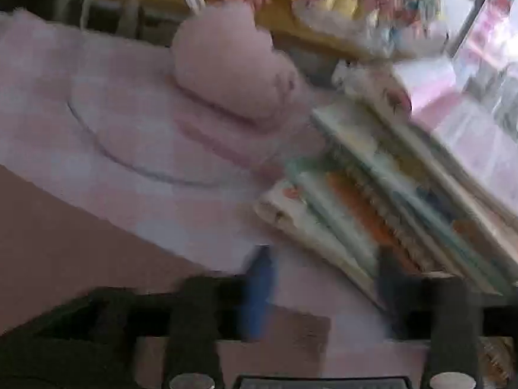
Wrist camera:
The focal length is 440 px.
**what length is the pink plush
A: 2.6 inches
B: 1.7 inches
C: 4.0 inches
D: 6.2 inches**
C

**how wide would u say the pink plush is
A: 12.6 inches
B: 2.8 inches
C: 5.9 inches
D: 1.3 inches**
B

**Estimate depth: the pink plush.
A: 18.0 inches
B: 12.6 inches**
B

